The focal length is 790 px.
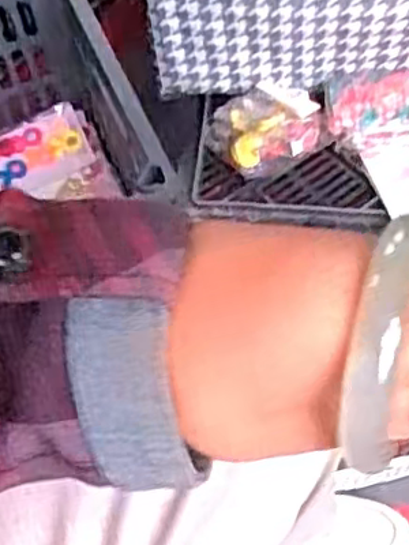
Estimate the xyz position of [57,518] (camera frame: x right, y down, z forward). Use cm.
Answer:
(-6.0, 10.2, 32.9)

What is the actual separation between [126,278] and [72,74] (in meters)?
0.740

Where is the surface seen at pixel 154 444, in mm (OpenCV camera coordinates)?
(-15, 53, 240)

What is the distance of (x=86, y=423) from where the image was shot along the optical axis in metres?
0.238

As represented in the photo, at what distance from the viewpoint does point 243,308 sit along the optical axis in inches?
8.52

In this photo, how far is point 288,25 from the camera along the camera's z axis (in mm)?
717

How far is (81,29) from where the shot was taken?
880mm

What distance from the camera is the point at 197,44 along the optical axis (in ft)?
2.484

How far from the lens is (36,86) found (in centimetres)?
94.0

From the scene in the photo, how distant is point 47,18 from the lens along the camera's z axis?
0.882m

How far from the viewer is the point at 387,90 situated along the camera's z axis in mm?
728

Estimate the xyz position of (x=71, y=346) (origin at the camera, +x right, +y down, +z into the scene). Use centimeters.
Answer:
(-3.8, 2.2, 23.2)

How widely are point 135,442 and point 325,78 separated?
1.968 feet

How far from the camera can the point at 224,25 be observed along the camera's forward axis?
72.9cm
